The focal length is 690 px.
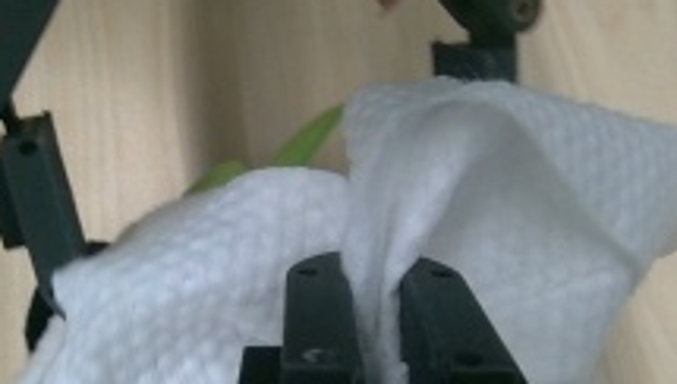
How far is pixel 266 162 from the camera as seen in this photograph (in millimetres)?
234

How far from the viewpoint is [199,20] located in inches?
9.95

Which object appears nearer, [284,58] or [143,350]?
[143,350]

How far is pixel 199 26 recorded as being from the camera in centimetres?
25.2

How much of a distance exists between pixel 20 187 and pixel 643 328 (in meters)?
0.19

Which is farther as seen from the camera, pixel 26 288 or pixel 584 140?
pixel 26 288

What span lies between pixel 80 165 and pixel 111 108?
2.3 centimetres

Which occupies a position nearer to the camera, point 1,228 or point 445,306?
point 445,306

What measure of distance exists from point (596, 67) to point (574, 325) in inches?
6.56

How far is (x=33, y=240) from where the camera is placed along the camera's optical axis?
0.397 ft

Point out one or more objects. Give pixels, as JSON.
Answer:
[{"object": "white textured wipe", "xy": [530, 196]}]

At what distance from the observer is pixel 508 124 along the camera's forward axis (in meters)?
0.10

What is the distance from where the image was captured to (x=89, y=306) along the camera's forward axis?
0.276 ft

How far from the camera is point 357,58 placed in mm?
249

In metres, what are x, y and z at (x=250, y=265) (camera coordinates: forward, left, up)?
(0.088, 0.012, -0.010)

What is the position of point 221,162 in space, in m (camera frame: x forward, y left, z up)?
(0.233, 0.040, 0.010)

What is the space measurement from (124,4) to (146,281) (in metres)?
0.20

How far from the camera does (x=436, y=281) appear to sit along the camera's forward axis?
9.2cm
